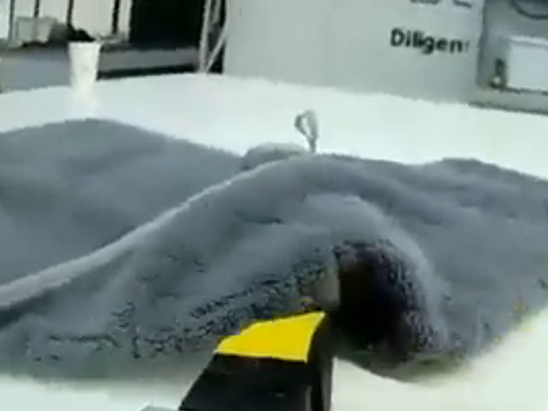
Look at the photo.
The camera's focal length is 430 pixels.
Q: From where this photo was taken, how far away is the surface at (211, 205)?
A: approximately 19.5 cm
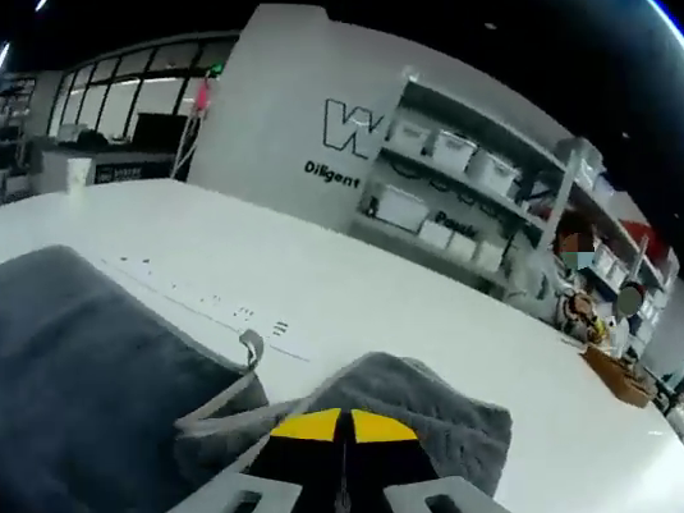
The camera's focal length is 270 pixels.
Q: From where this photo was taken, how far away is the surface at (295, 252)?
A: approximately 52.1 cm
